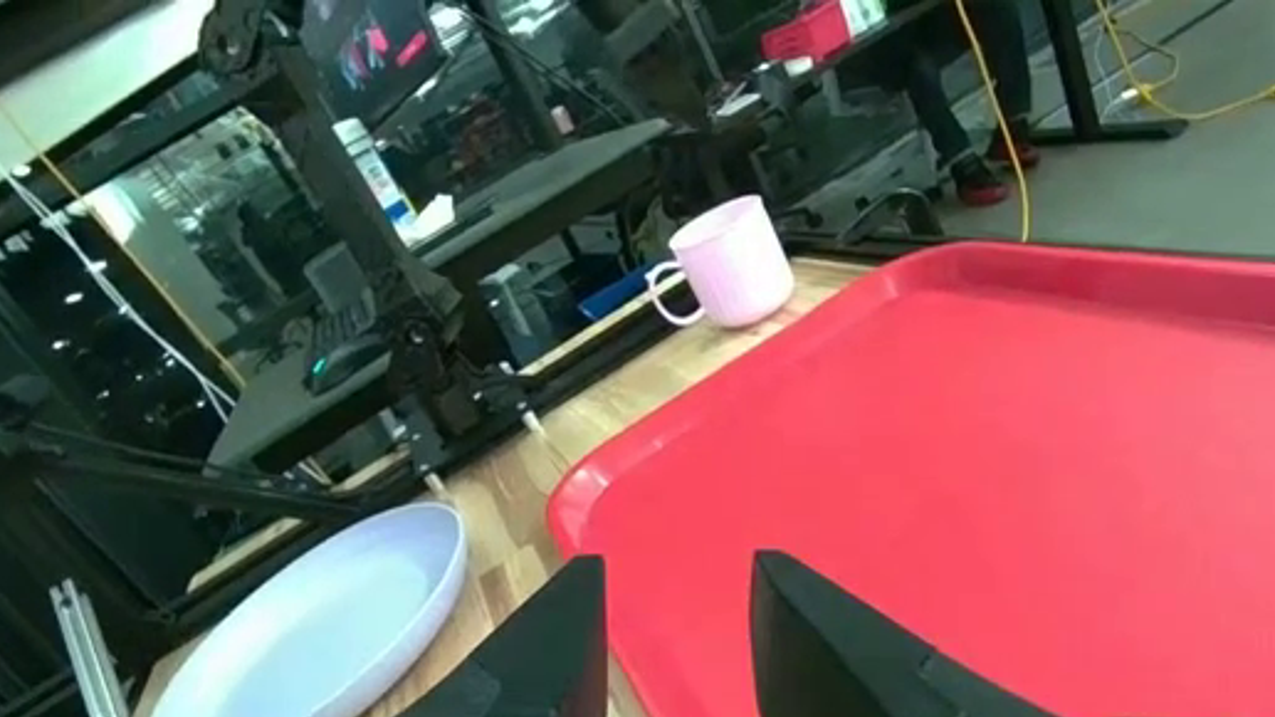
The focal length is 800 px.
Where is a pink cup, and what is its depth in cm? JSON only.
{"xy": [727, 250], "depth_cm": 67.7}
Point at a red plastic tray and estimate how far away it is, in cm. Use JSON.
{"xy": [1046, 436], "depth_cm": 38.4}
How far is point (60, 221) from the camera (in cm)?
351.4
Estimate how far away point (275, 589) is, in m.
0.676
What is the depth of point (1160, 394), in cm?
36.8
